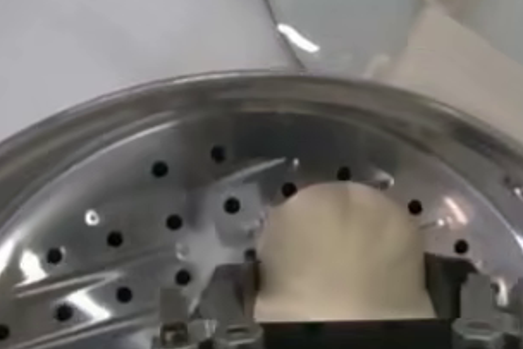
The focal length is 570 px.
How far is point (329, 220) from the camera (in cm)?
22.9
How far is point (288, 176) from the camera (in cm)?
23.9
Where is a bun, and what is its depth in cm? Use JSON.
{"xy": [338, 248], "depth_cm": 22.6}
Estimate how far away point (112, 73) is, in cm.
37.3
